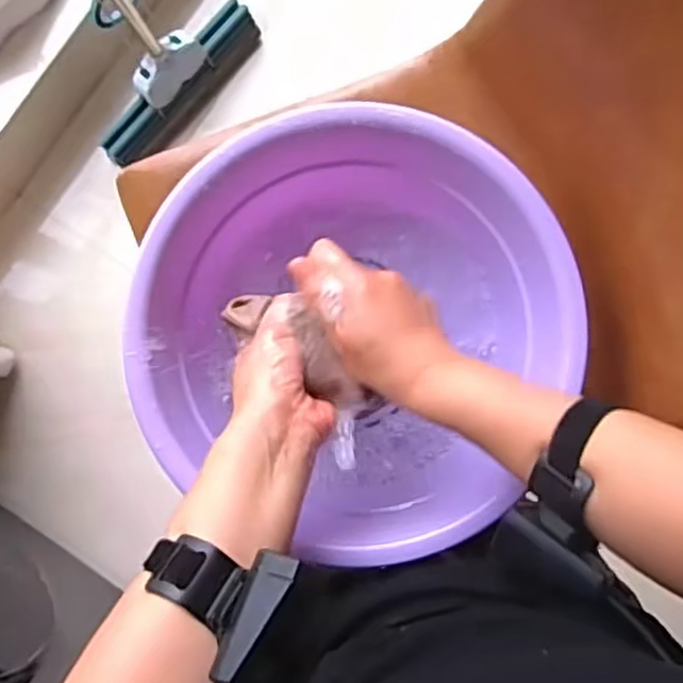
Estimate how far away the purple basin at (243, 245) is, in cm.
57.3
